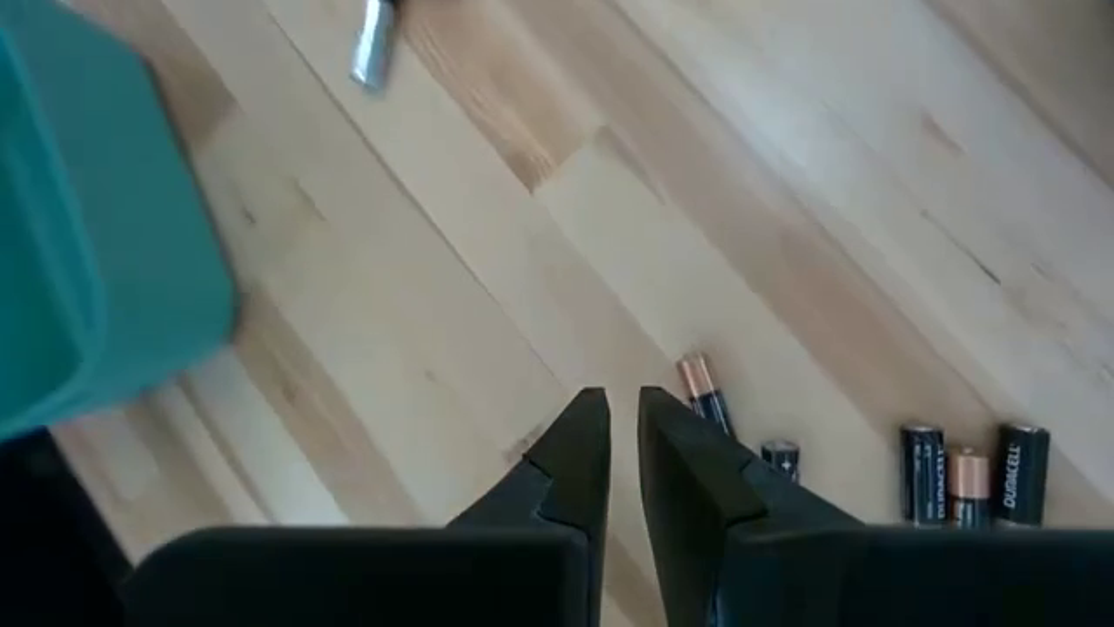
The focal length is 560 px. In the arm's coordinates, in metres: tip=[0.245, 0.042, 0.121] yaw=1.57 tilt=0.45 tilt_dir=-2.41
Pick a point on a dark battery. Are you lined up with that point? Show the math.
Dark battery: at (778, 450)
Where the gripper would land: (686, 359)
Offset right in the image ≈ 0.036 m
Offset up in the image ≈ -0.034 m
Image right, in the arm's axes = (cos(yaw), sin(yaw)) = (cos(1.57), sin(1.57)) = (0.001, 1.000)
Image up, in the arm's axes = (-sin(yaw), cos(yaw)) = (-1.000, 0.001)
Move = offset right * image right + offset up * image up = 0.036 * (0.001, 1.000) + (-0.034) * (-1.000, 0.001) = (0.034, 0.036) m
Goal = tip + move = (0.245, 0.042) + (0.034, 0.036) = (0.279, 0.078) m
Distance to move = sqrt(0.034^2 + 0.036^2) = 0.050 m
Lined up (within 0.02 m)? 0.050 >= 0.02, so no
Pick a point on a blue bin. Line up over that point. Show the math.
Blue bin: at (117, 289)
Where the gripper would land: (686, 359)
Offset right in the image ≈ -0.217 m
Offset up in the image ≈ 0.027 m
Image right, in the arm's axes = (cos(yaw), sin(yaw)) = (cos(1.57), sin(1.57)) = (0.001, 1.000)
Image up, in the arm's axes = (-sin(yaw), cos(yaw)) = (-1.000, 0.001)
Move = offset right * image right + offset up * image up = -0.217 * (0.001, 1.000) + 0.027 * (-1.000, 0.001) = (-0.027, -0.217) m
Goal = tip + move = (0.245, 0.042) + (-0.027, -0.217) = (0.218, -0.175) m
Distance to move = sqrt((-0.027)^2 + (-0.217)^2) = 0.219 m
Lined up to begin with (within 0.02 m)? 0.219 >= 0.02, so no
